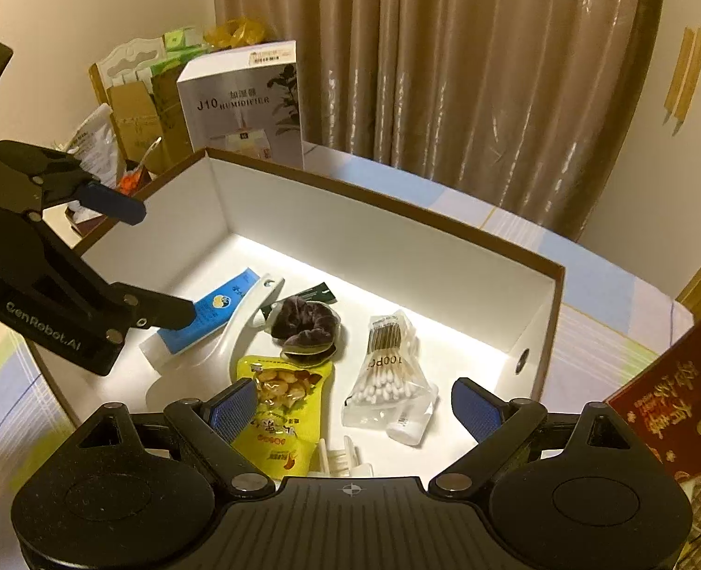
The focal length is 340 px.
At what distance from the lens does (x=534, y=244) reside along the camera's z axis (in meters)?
0.392

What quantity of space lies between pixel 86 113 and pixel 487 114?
1.583m

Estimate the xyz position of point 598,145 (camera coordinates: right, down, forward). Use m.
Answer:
(0.856, -0.492, 0.912)

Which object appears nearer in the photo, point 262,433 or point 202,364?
point 262,433

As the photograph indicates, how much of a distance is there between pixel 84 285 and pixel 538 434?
0.164 meters

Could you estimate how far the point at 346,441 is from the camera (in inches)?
9.44

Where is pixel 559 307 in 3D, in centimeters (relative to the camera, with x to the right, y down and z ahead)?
(12.8, 1.3, 18.7)

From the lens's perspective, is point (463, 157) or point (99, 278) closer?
point (99, 278)

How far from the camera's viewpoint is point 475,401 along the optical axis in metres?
0.113

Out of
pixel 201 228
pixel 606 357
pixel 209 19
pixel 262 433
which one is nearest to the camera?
pixel 262 433

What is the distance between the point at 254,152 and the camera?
0.387 m

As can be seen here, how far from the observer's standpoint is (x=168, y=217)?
0.309 m

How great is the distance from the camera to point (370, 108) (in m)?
1.300

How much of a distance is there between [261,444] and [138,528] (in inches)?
8.17

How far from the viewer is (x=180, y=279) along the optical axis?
1.151 ft

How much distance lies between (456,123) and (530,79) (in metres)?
0.359

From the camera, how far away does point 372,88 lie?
1.228 metres
